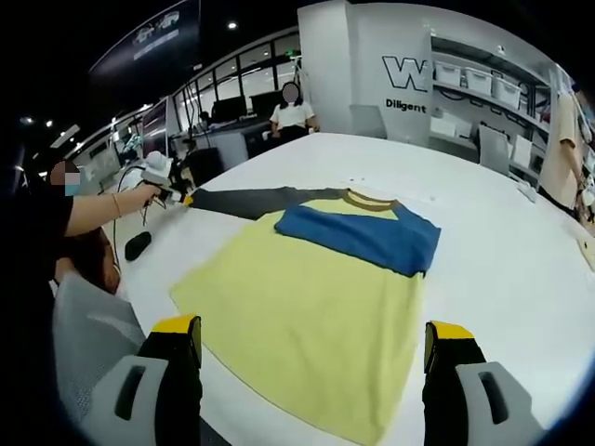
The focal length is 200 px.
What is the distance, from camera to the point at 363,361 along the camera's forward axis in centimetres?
18.1

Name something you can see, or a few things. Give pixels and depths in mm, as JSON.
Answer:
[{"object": "blue sleeve", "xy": [363, 237], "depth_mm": 335}]

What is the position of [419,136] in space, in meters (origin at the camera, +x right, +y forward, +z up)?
(1.448, 2.018, 1.256)

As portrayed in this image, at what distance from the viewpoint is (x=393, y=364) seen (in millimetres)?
169

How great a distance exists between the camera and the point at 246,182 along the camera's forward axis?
0.58 meters

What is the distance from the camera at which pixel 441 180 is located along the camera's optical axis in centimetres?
51.4

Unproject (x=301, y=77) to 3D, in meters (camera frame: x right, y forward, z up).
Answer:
(-0.082, 1.960, 2.020)

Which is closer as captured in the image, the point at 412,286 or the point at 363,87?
the point at 412,286

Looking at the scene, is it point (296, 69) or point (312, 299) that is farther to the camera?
point (296, 69)

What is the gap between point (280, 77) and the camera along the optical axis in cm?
281.2

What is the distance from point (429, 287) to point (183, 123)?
7.04 m

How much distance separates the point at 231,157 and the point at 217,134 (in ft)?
1.27

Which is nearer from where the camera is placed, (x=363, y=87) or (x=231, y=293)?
(x=231, y=293)

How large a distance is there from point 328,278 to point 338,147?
0.70m

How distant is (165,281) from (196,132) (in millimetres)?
3609

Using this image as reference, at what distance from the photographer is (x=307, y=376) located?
17.4cm

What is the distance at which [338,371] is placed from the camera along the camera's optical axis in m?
0.18

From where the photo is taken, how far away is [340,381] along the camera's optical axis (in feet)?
0.54
